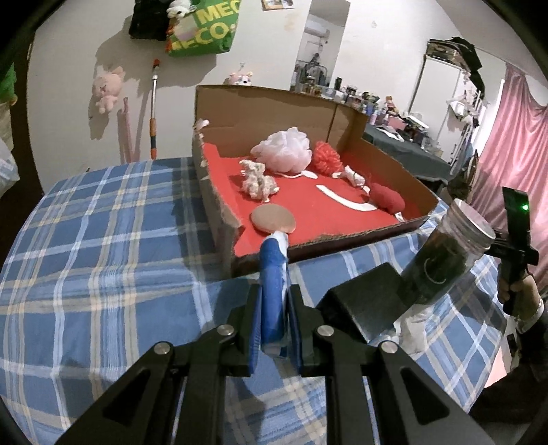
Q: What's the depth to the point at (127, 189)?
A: Approximately 0.251 metres
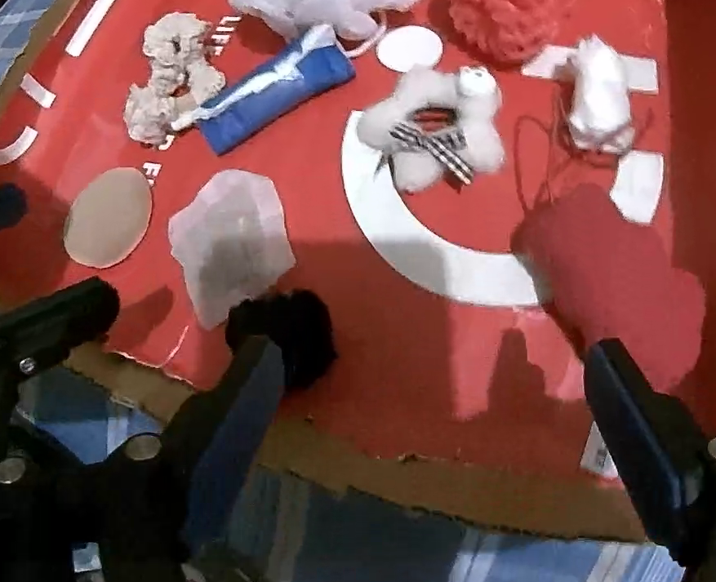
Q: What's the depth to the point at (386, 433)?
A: Approximately 0.173 metres
